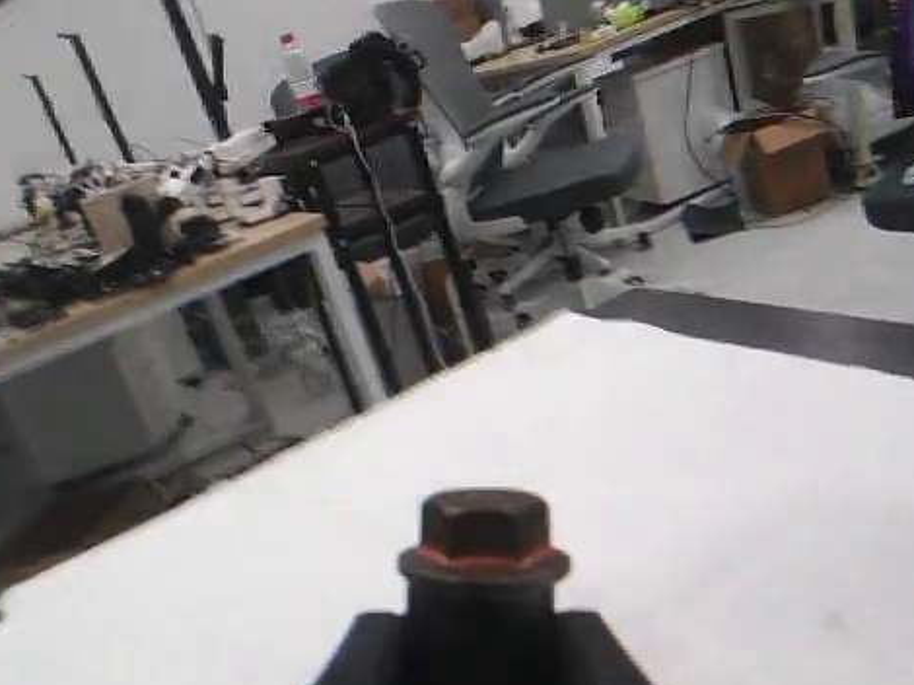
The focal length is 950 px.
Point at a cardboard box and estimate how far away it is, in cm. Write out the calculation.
Position in the image: (780, 156)
Edge pixels: (772, 126), (795, 208)
Span in the image = √((795 - 772)² + (208 - 126)²) = 85 px
Physical span ≈ 28.5 cm
Depth = focal length · physical span / span in the image = 950 · 28.5 / 85 = 318.5 cm
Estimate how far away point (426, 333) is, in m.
2.525
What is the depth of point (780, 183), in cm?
314.3
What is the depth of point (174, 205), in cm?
192.0
